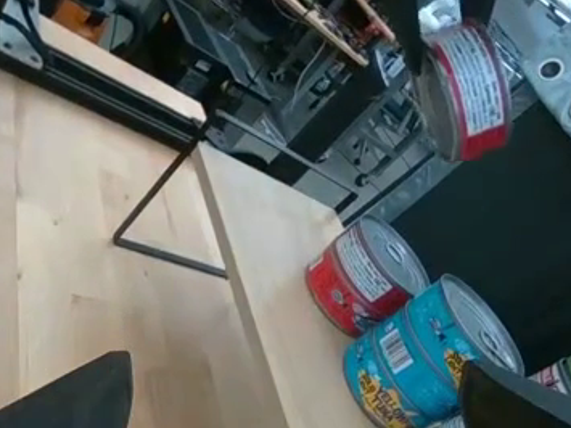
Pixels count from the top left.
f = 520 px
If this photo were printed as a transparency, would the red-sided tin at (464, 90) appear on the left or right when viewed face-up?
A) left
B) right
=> B
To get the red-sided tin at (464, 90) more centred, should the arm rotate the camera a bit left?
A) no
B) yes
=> A
